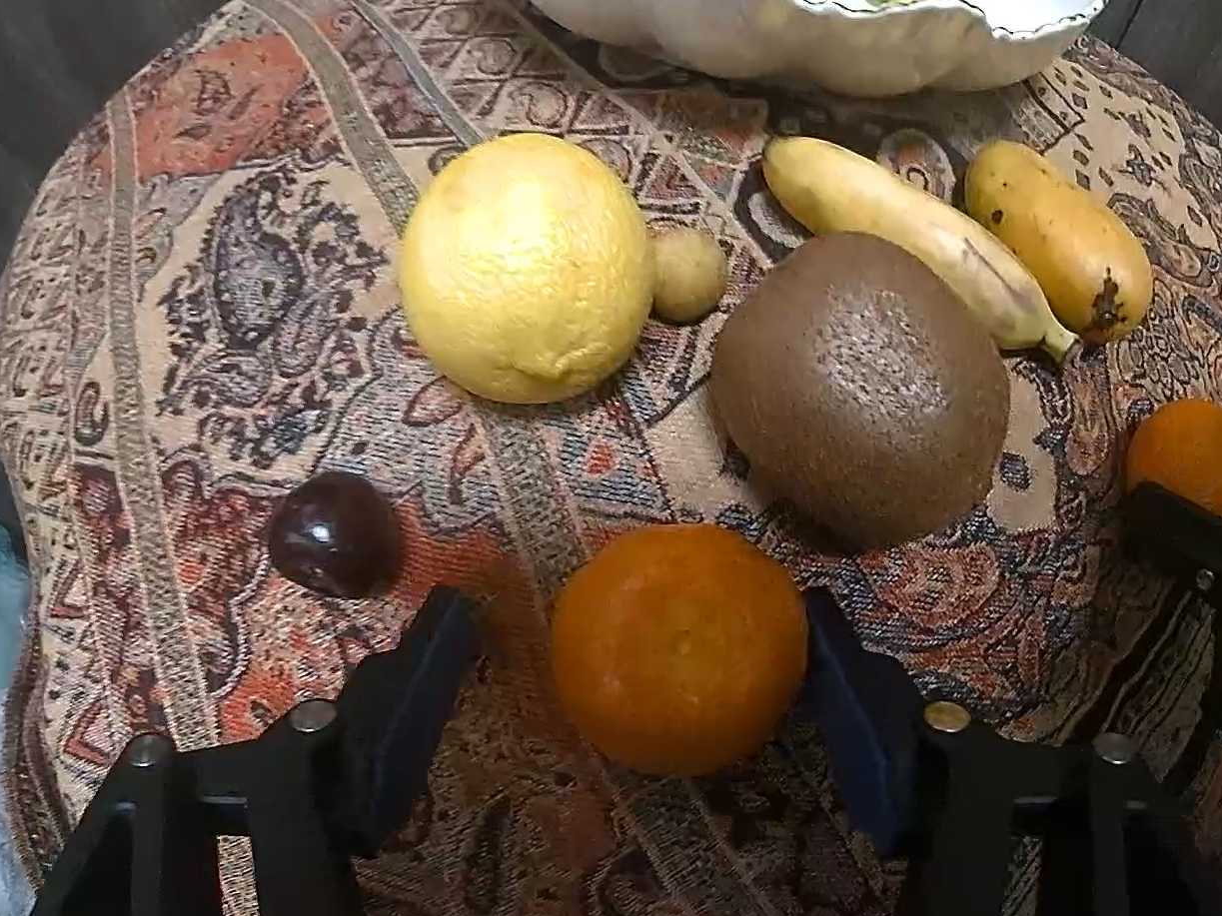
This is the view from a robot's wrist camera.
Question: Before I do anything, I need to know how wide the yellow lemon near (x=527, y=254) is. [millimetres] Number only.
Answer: 49

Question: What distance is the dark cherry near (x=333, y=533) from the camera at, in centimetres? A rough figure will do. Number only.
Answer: 11

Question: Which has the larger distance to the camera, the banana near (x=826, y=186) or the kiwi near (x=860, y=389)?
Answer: banana

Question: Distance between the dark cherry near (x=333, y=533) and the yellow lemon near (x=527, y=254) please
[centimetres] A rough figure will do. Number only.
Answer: 7

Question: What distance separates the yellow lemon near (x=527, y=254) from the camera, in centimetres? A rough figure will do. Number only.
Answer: 10

